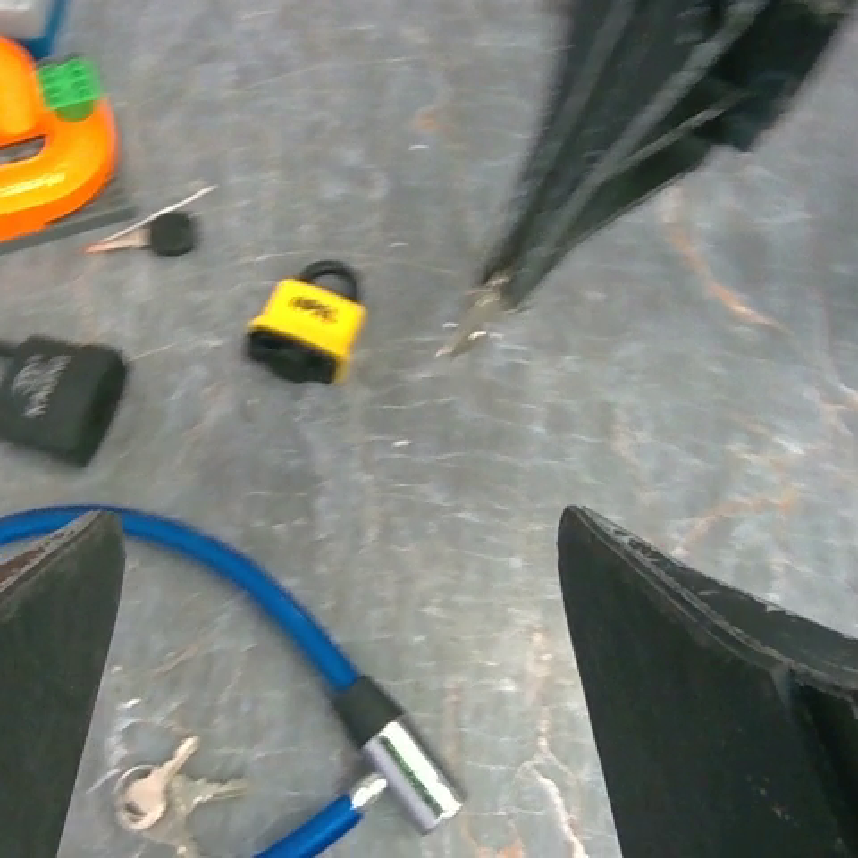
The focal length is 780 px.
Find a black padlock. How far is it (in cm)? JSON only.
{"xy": [49, 412], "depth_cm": 34.7}
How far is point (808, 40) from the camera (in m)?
0.188
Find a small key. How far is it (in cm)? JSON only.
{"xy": [170, 233], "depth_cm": 41.5}
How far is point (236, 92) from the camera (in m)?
0.468
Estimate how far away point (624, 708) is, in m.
0.115
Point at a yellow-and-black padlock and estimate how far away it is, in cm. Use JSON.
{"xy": [306, 326], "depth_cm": 36.6}
